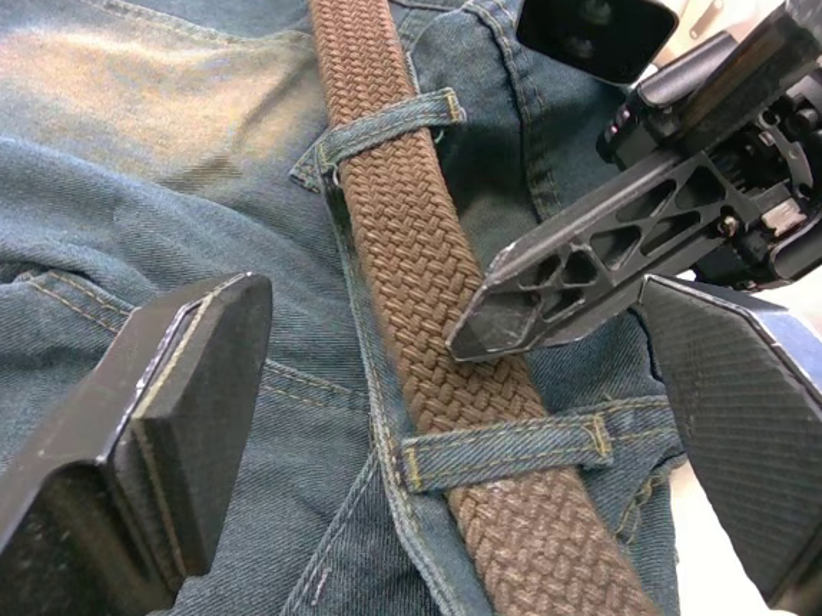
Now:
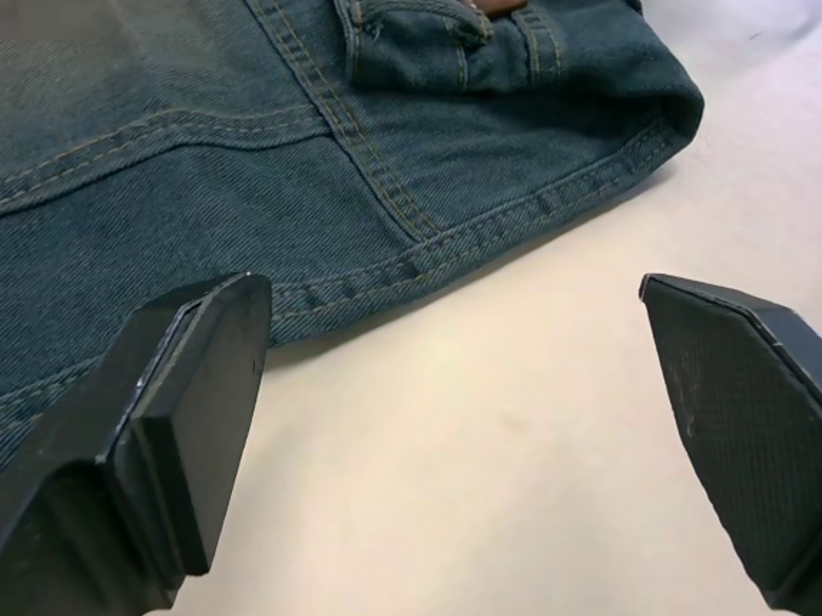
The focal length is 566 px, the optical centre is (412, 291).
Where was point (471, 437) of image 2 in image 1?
out of view
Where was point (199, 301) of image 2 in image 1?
on the gripper
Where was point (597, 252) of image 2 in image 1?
hidden
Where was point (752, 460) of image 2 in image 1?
on the gripper
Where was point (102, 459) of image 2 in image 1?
on the gripper
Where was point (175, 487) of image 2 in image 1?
on the gripper
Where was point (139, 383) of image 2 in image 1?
on the gripper
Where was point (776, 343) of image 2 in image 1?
on the gripper
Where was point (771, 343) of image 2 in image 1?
on the gripper
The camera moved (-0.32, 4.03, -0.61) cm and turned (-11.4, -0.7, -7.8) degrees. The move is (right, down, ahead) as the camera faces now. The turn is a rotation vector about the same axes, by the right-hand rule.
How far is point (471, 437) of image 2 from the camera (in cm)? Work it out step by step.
Same point in image 1: out of view, so can't triangulate
Depth ≈ 16.6 cm
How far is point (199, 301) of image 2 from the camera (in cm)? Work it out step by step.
Same point in image 1: it moves with the camera, so can't triangulate
Depth ≈ 7.4 cm
